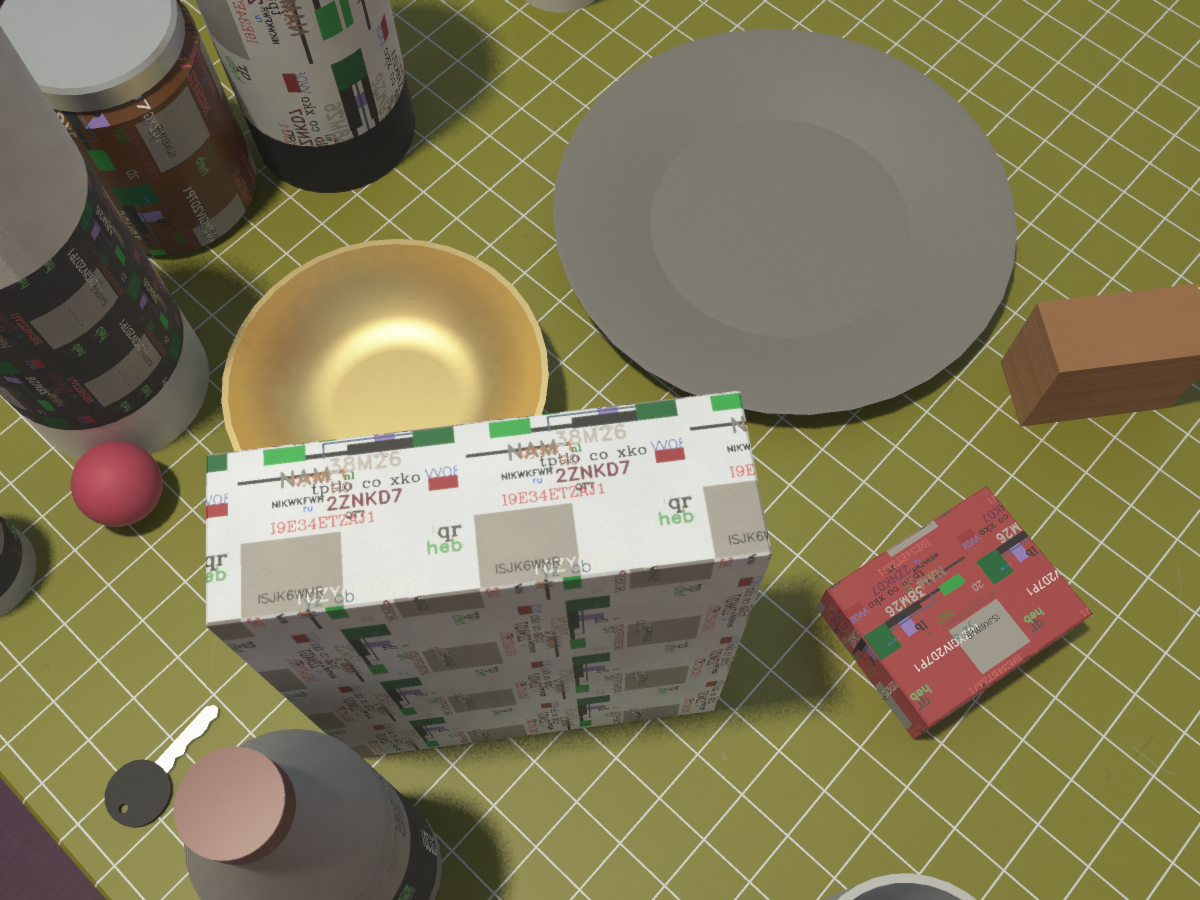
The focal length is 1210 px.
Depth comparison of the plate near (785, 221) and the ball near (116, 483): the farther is the plate.
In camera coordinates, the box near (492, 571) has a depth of 13.5 in.
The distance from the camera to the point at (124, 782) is 20.7 in.
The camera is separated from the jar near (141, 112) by 21.3 in.
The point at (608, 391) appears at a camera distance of 23.8 in.
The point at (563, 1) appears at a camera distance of 27.4 in.
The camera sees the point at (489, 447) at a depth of 14.1 in.
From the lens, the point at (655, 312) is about 24.0 in away.
